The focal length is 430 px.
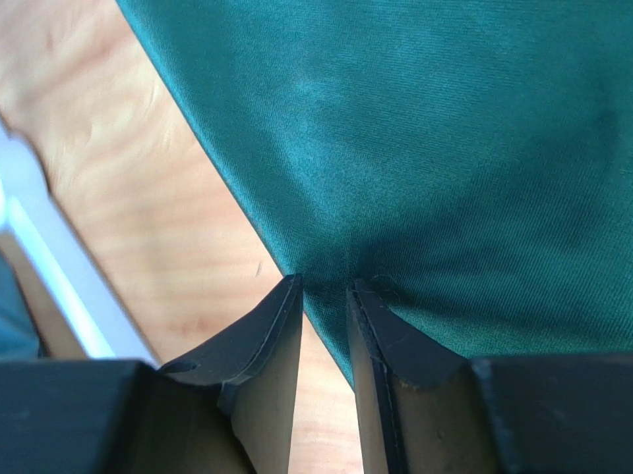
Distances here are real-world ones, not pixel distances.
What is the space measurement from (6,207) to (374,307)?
0.851 ft

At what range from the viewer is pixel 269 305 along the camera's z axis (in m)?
0.113

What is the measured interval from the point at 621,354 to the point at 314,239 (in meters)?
0.122

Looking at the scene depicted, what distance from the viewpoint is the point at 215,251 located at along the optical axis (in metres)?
0.194

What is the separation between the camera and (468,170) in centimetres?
11.6

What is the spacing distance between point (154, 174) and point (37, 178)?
0.379 feet

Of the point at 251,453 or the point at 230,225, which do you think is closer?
the point at 251,453

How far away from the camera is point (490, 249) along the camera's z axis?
0.388 ft

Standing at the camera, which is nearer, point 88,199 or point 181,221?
point 181,221

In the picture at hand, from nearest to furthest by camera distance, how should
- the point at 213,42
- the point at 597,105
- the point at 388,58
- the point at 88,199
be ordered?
1. the point at 597,105
2. the point at 388,58
3. the point at 213,42
4. the point at 88,199

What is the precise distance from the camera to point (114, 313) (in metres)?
0.253

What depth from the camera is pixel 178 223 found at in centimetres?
20.6

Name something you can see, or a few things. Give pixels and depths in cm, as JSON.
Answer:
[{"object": "napkin", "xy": [508, 149], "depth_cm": 10.9}, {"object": "counter", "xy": [161, 218], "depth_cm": 21.3}]

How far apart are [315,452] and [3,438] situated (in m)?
0.179

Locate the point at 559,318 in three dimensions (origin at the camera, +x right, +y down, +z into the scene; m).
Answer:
(0.067, 0.022, 0.114)

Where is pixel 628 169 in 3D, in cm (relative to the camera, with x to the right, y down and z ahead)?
(7.3, -1.6, 9.6)

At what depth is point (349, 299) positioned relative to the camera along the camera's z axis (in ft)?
0.433

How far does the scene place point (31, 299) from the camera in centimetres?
34.9
